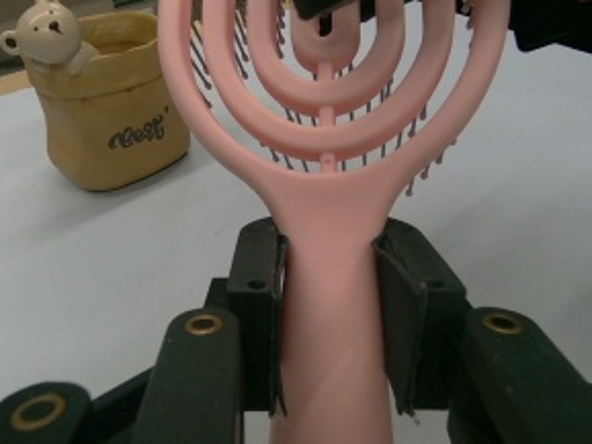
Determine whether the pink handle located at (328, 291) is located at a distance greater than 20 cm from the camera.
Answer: no
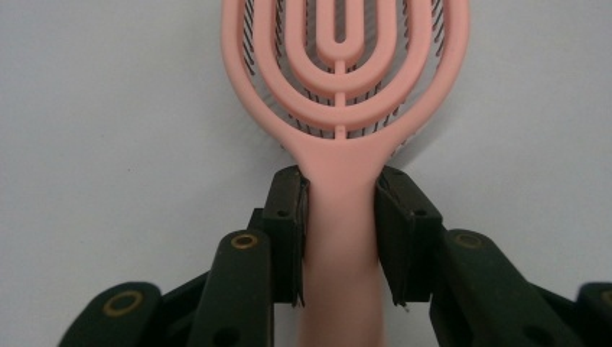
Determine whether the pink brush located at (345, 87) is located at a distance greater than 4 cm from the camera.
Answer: yes
